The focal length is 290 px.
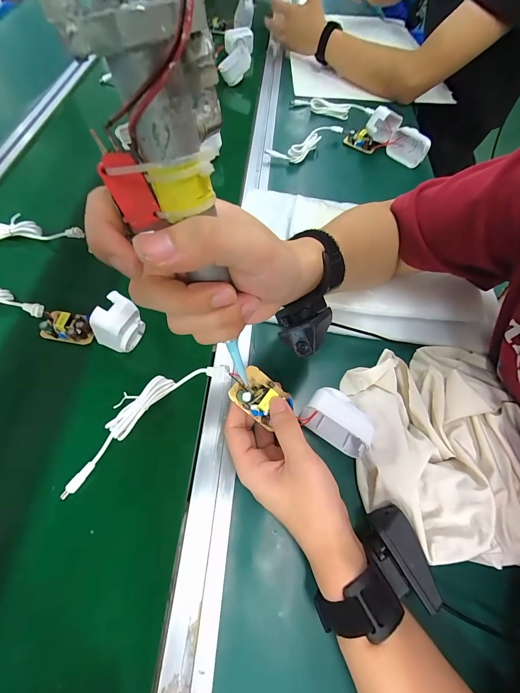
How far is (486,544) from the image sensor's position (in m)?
0.219

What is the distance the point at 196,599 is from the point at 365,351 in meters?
0.306

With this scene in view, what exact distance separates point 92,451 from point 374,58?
1.032 m

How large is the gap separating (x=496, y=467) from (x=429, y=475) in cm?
5.3

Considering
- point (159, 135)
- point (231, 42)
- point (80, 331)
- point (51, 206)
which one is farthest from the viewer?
point (231, 42)

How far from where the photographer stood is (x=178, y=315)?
0.159m

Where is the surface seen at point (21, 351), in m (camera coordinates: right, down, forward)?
(-0.340, 0.008, 0.417)

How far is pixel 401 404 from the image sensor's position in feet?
0.983

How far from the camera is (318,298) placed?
23.4 cm

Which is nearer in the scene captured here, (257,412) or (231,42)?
(257,412)

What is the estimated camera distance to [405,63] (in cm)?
62.3

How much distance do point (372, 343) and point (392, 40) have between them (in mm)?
1178

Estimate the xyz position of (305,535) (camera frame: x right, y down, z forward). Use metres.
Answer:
(0.034, 0.141, 0.218)

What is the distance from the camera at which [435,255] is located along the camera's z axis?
0.310 metres

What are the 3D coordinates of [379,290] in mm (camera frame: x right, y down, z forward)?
(150, -70, 367)

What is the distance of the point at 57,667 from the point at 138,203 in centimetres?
36.4

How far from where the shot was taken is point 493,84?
677mm

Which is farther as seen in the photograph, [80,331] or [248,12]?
[248,12]

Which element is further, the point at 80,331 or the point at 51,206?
the point at 51,206

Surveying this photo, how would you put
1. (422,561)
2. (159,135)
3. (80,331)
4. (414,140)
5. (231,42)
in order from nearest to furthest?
(159,135)
(422,561)
(80,331)
(414,140)
(231,42)

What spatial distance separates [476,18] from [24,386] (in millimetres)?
1042

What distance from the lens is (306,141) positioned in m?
0.527

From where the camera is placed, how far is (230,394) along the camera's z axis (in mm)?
264
